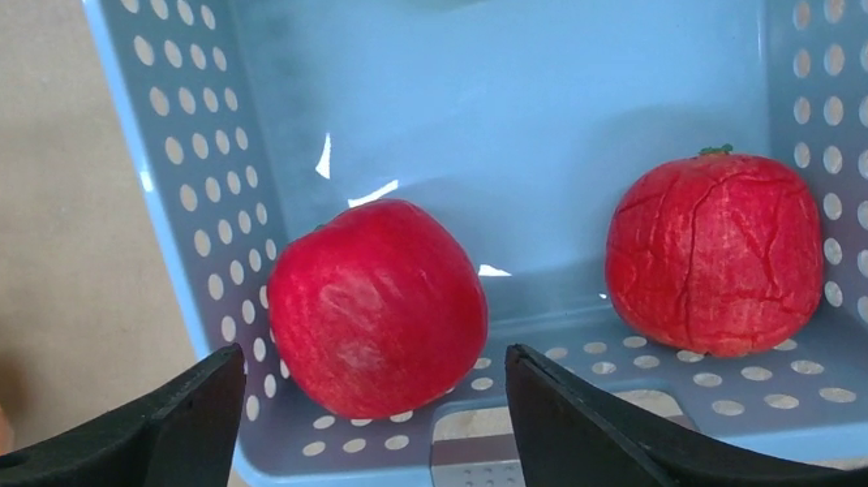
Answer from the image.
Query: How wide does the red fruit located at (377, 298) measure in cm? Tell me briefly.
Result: Probably around 6.9 cm.
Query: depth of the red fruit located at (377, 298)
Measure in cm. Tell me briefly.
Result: It's about 17.3 cm away.
